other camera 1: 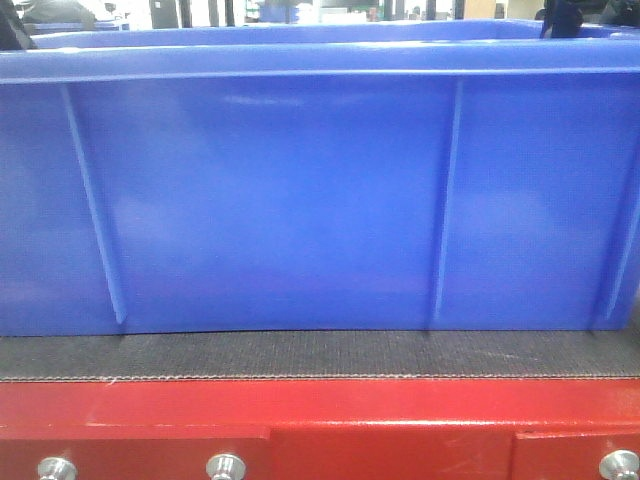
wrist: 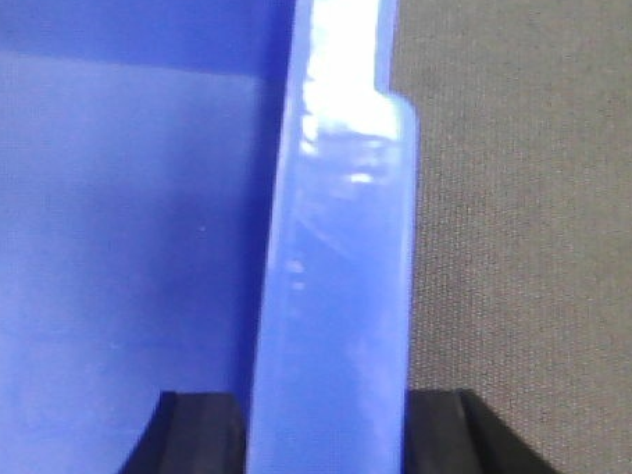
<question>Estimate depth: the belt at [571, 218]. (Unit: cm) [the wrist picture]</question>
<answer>Approx. 31.4 cm</answer>
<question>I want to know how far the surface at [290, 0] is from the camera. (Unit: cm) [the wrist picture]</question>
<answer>Approx. 22.9 cm</answer>
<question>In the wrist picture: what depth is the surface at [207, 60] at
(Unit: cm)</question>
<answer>Approx. 28.9 cm</answer>
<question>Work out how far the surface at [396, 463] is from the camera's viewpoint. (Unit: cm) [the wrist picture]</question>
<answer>Approx. 9.5 cm</answer>
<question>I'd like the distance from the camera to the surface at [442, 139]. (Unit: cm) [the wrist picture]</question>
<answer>Approx. 32.5 cm</answer>
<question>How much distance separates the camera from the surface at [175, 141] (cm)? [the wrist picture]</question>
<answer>Approx. 29.1 cm</answer>
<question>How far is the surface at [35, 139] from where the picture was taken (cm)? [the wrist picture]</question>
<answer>Approx. 28.9 cm</answer>
